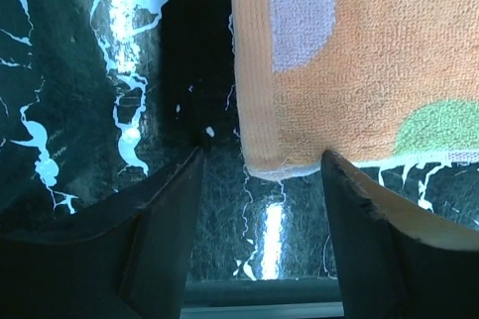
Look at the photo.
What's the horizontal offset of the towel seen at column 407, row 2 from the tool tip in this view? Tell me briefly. 5.0 cm right, more or less.
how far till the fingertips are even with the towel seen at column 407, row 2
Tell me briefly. Roughly 3.4 cm.
